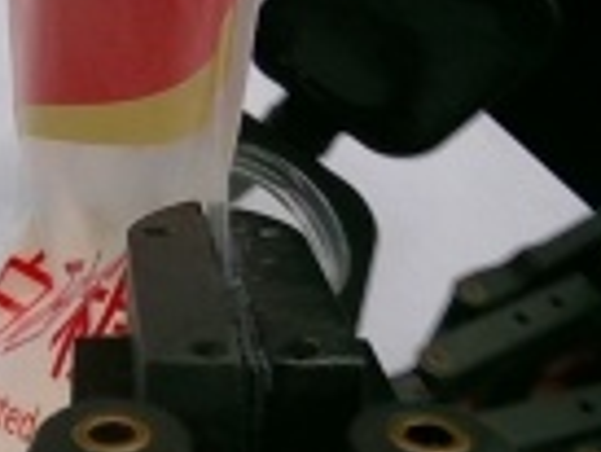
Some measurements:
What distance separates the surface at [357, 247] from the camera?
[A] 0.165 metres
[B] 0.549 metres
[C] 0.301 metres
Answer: C
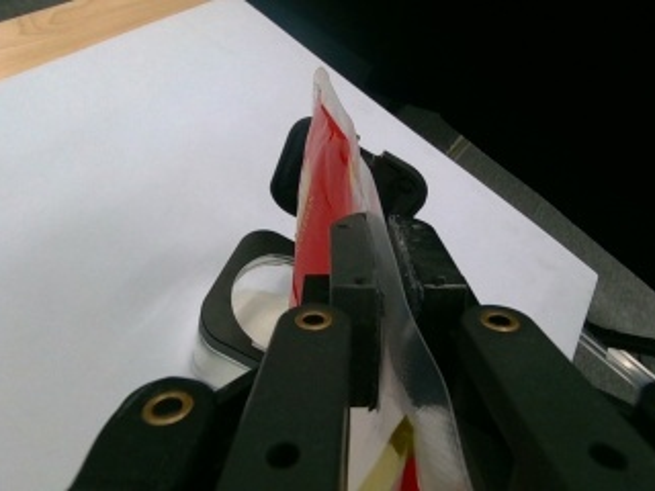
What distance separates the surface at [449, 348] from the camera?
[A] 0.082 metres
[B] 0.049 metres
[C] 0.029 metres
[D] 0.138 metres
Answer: A
